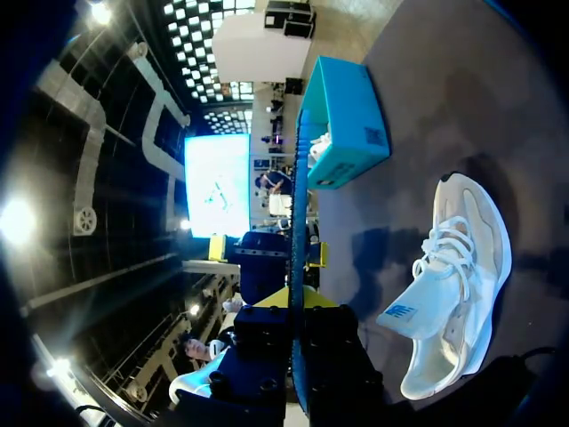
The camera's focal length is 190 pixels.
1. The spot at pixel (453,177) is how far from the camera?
Roughly 0.161 meters
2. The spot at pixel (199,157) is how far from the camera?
Roughly 1.480 meters
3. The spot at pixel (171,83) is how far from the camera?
Roughly 4.042 meters
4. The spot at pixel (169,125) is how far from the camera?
Roughly 4.666 meters
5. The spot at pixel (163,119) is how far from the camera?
Roughly 4.304 meters
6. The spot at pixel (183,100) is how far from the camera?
Roughly 5.006 meters
